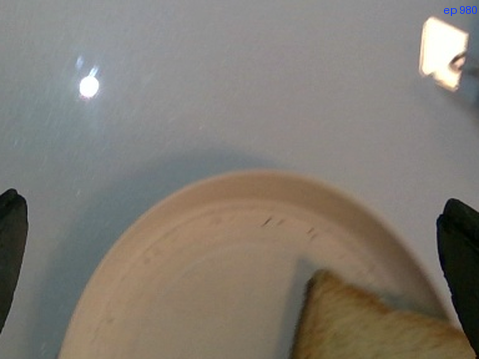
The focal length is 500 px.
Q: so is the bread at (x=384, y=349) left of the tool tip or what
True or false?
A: false
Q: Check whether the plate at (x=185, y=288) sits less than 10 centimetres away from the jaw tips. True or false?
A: false
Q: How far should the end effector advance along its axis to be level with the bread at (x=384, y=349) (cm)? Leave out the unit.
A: 7.7
